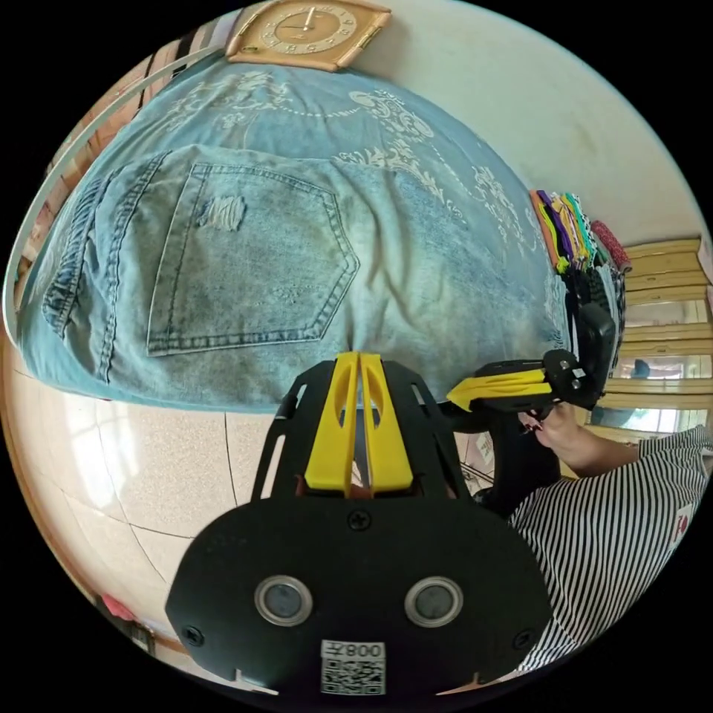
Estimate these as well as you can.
Depth-wise, how much farther is pixel (542, 307) than pixel (399, 278), in meters?
0.273 m.
Work out how far pixel (411, 285) is from the camera's viewpoint. Report lengths in meters.
0.274 m.
For this image, is the camera closer to pixel (374, 250) or not, when compared with pixel (248, 440)?
Yes.
How far does pixel (350, 183) lie from the point of view of this shot, in meters?
0.222 m.
